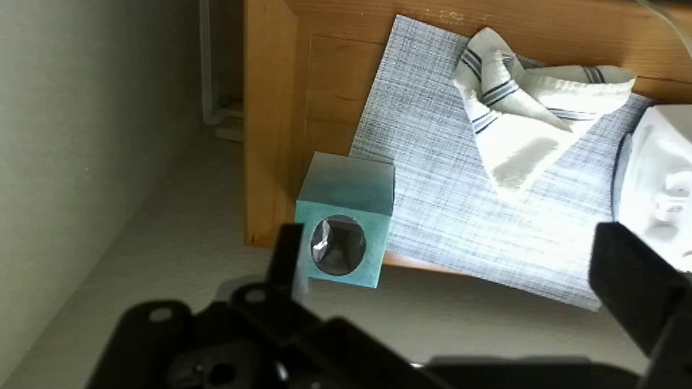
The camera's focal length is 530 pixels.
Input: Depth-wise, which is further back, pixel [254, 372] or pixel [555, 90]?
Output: I think pixel [555, 90].
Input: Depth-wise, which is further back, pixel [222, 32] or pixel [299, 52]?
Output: I think pixel [222, 32].
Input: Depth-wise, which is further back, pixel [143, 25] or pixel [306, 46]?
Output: I think pixel [143, 25].
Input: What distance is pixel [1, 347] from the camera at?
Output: Roughly 68.7 centimetres from the viewpoint.
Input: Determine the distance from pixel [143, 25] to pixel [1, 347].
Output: Best guess: 55.8 centimetres.
